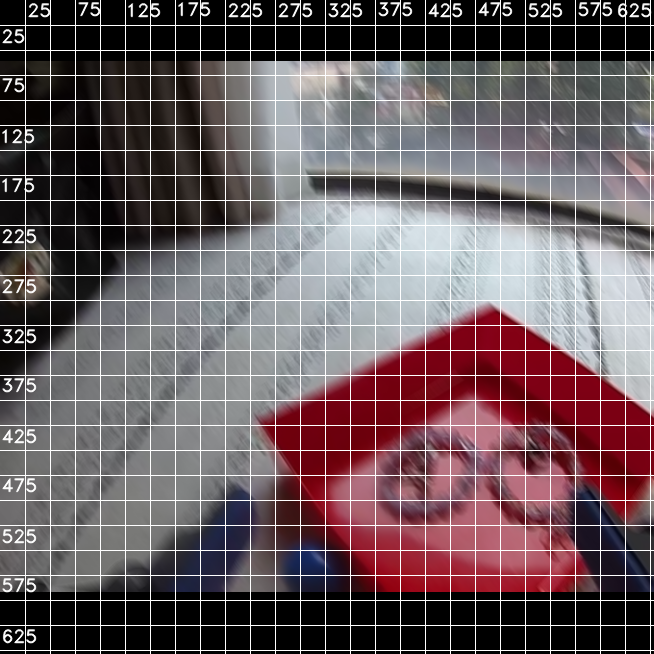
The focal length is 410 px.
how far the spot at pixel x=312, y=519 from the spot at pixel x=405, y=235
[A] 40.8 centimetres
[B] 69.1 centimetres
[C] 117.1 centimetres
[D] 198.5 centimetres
[A]
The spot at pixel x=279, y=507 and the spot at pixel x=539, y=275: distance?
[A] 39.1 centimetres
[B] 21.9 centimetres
[A]
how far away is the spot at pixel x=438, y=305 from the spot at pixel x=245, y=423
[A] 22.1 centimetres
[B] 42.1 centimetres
[A]
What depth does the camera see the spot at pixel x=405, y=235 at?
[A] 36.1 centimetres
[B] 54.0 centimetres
[B]
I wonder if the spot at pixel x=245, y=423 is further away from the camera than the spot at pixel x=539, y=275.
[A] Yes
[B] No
[B]
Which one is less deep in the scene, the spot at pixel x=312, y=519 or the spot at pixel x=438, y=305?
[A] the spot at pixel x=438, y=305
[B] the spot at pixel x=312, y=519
[B]
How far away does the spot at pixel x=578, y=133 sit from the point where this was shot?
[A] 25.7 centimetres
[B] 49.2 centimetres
[B]
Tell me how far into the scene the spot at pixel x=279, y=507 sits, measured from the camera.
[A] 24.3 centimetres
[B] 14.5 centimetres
[A]
